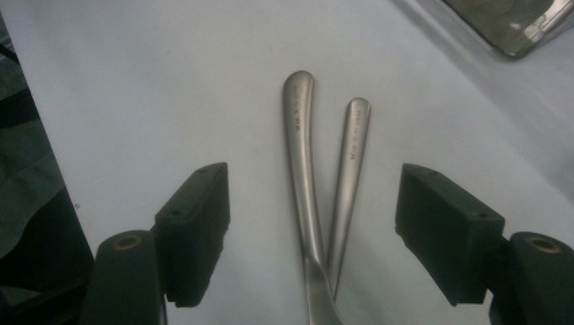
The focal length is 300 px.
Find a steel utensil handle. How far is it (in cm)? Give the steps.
Location: (359, 106)
Edge pixels: (331, 287), (360, 99)
Size in pixels = sqrt((360 - 331)^2 + (287 - 99)^2) = 190 px
Physical size: about 10.0 cm
Depth = focal length * physical size / size in pixels = 300 * 10.0 / 190 = 15.8 cm
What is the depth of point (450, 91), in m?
0.167
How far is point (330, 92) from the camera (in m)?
0.172
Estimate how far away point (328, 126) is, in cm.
16.5
